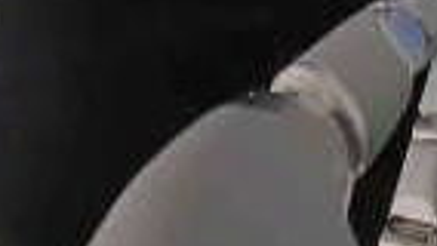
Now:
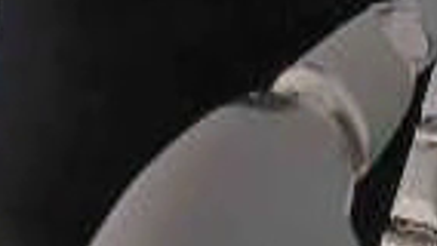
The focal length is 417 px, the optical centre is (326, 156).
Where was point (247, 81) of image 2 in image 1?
[245, 81]
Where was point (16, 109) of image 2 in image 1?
[13, 124]
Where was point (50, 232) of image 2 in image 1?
[51, 240]
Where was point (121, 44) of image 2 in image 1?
[115, 51]
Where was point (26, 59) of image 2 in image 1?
[21, 75]
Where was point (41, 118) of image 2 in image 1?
[38, 130]
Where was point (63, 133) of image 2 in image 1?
[60, 143]
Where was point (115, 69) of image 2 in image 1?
[110, 75]
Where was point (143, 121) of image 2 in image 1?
[139, 123]
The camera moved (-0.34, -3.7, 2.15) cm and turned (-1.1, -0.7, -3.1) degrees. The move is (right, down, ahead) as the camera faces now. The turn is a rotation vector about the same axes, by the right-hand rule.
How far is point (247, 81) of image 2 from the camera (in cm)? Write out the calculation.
Same point in image 1: (245, 81)
Lens distortion: too large to triangulate
Estimated depth: about 75.2 cm
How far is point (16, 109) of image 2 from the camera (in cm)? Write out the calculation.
Same point in image 1: (13, 124)
Lens distortion: too large to triangulate
Estimated depth: about 105.3 cm
